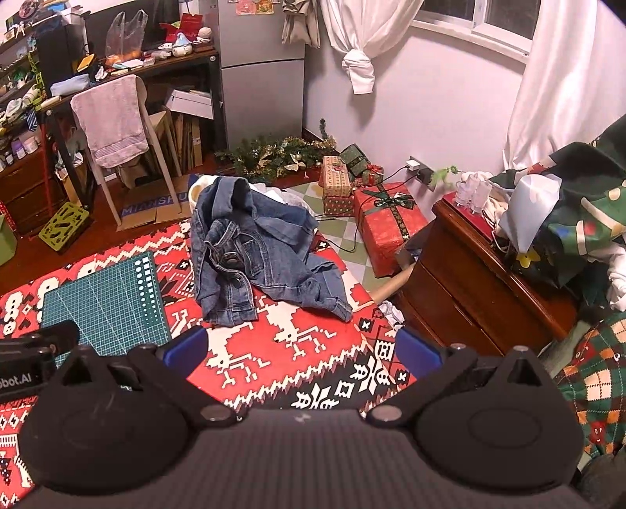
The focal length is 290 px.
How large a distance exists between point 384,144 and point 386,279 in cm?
69.1

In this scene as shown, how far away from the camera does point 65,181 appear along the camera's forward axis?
131.5cm

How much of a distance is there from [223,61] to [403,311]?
150.4 cm

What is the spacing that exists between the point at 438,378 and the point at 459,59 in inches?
46.16

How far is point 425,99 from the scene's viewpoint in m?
1.003

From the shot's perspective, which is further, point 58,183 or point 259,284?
point 58,183

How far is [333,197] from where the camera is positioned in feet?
4.337

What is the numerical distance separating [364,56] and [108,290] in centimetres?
129.6

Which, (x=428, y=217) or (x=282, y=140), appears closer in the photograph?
(x=428, y=217)

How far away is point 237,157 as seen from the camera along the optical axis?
5.311 feet

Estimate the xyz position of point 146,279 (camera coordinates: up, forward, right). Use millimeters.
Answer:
(-43, 523, -309)

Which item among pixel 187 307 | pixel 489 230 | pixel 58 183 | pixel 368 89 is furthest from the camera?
pixel 58 183

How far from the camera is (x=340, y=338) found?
0.453 meters

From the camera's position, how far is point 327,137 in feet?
5.747

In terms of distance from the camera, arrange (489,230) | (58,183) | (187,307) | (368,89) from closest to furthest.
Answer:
(187,307)
(489,230)
(368,89)
(58,183)

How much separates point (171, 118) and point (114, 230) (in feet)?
2.288

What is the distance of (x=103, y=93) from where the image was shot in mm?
813

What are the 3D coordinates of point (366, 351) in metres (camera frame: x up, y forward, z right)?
(-0.147, 0.436, 0.102)

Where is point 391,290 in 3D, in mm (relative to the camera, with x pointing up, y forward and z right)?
(-120, 1043, 334)

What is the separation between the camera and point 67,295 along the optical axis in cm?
48.2

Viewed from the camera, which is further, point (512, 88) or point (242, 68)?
point (242, 68)

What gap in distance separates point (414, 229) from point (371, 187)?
1.065ft

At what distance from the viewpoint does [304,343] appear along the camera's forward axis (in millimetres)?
449
